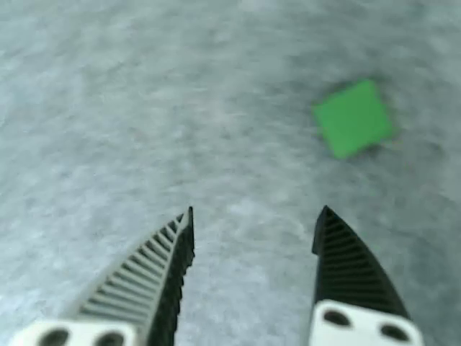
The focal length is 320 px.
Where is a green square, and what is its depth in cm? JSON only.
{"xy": [353, 119], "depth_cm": 18.9}
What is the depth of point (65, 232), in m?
0.224
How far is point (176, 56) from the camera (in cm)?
20.1
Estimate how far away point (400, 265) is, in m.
0.209
